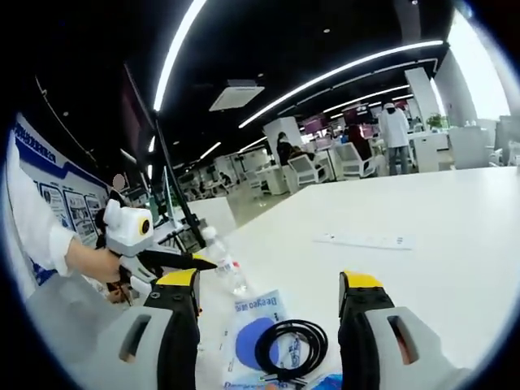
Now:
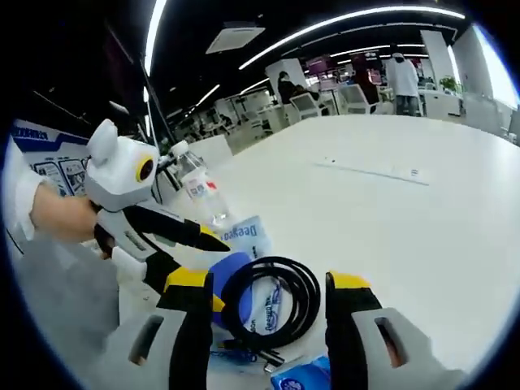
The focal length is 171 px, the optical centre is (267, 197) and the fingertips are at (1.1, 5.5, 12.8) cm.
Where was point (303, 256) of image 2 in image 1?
[313, 317]
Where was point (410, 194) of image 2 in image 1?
[395, 260]
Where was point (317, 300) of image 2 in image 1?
[325, 347]
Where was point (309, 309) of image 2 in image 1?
[320, 352]
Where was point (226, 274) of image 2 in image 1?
[256, 333]
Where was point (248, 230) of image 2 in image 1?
[269, 301]
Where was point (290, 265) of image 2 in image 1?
[305, 324]
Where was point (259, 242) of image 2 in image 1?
[279, 310]
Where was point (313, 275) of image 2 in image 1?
[322, 330]
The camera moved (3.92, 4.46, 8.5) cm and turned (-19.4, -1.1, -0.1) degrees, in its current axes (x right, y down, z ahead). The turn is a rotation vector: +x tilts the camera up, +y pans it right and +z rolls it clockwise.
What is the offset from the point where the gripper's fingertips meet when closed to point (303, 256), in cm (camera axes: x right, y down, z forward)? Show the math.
Match in image 1: (313, 317)
Lens distortion: too large to triangulate
Depth by eye ≈ 20.5 cm
Right of the camera ≈ 4.5 cm
Down from the camera ≈ 7.5 cm
Offset = (right, down, depth) − fingertips = (4.5, 7.5, 20.5) − (1.1, 5.5, 12.8) = (3.4, 2.0, 7.7) cm
Would closing now pinch that exact spot? no
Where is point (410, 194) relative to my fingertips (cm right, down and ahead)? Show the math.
Match in image 1: (395, 260)
Lens distortion: large, but it has little effect on this depth
With the camera's turn undone = (395, 260) rotated by (19.4, 1.1, 0.1) degrees = (392, 200)
Disparity in x = 392 − 410 = -18 px
Pixels from centre = 392 − 267 = 125 px
Depth = (focal length × move right − pixels from centre × move ahead) / disparity = (171 × 3.92 − 125 × 8.5) / (-18) = (670.32 − 1062.5) / (-18) = -392.18 / (-18) = 21.8 cm
Right of the camera ≈ 24.6 cm
Down from the camera ≈ -0.5 cm
Offset = (right, down, depth) − fingertips = (24.6, -0.5, 21.8) − (1.1, 5.5, 12.8) = (23.5, -6.0, 9.0) cm
Would closing now pinch that exact spot? no
